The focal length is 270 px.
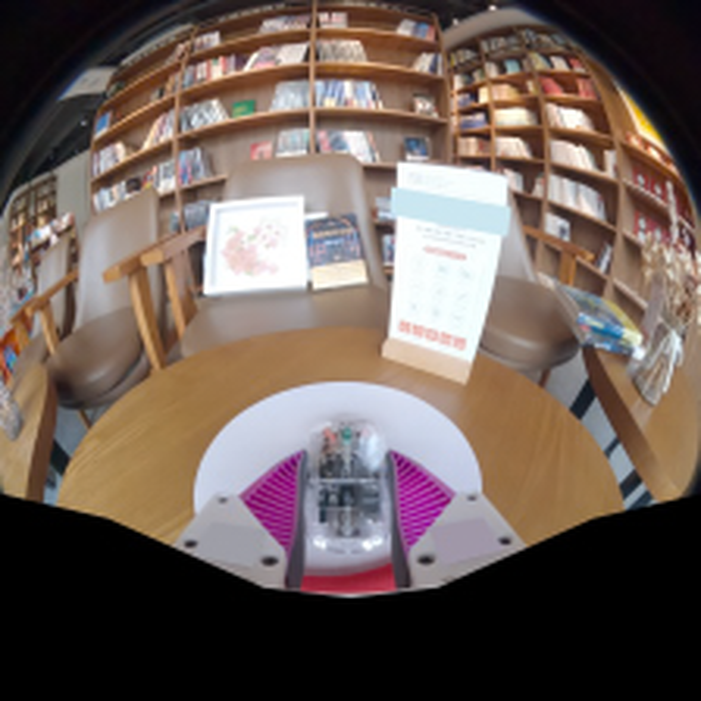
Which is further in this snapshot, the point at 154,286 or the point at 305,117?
the point at 305,117

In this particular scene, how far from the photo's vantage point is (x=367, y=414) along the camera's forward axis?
0.255 m

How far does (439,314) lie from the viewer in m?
0.279

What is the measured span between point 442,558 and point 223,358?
331 millimetres

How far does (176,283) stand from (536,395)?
75.8cm

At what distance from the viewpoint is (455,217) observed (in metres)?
0.216

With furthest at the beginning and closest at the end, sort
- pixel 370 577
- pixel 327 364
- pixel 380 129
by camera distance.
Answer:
pixel 380 129, pixel 327 364, pixel 370 577

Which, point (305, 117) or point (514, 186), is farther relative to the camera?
point (514, 186)

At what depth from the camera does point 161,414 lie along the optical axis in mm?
243

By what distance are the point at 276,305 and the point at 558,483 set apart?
2.159 ft

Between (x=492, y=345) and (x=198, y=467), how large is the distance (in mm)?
636

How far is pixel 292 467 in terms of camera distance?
0.422ft

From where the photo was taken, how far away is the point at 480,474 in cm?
19.7

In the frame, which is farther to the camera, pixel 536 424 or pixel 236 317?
pixel 236 317

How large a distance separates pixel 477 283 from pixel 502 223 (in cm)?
6.5

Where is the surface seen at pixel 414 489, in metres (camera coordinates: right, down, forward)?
(0.028, 0.063, 0.109)

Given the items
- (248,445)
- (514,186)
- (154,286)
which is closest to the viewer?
(248,445)

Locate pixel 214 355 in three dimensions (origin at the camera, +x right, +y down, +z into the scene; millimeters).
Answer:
(-180, 8, 331)

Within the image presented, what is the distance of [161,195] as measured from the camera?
4.145 ft

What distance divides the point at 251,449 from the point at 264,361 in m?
0.127

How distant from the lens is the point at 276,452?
0.218 m

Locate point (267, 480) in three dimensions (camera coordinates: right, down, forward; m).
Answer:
(-0.039, 0.062, 0.114)

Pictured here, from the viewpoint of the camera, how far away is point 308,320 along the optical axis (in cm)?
59.3
